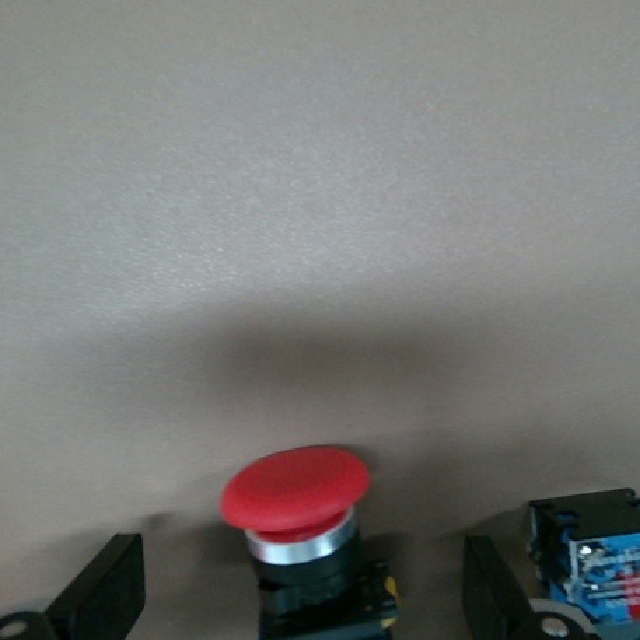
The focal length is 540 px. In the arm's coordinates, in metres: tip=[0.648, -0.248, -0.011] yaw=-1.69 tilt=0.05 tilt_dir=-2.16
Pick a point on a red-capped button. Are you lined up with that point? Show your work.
Red-capped button: at (296, 497)
Going straight down, the gripper lands at: (305, 547)
Gap right in the picture ≈ -0.001 m
Gap up in the picture ≈ 0.024 m
Picture right, in the arm's axes = (cos(yaw), sin(yaw)) = (cos(-1.69), sin(-1.69)) = (-0.119, -0.993)
Picture up, in the arm's axes = (-sin(yaw), cos(yaw)) = (0.993, -0.119)
Move = gap right · picture right + gap up · picture up = -0.001 · (-0.119, -0.993) + 0.024 · (0.993, -0.119) = (0.024, -0.002) m
New position = tip + move = (0.648, -0.248) + (0.024, -0.002) = (0.672, -0.250) m
Length of the move = √(0.024² + (-0.002)²) = 0.024 m
Lined up (within 0.02 m)? 0.024 ≥ 0.02, so no
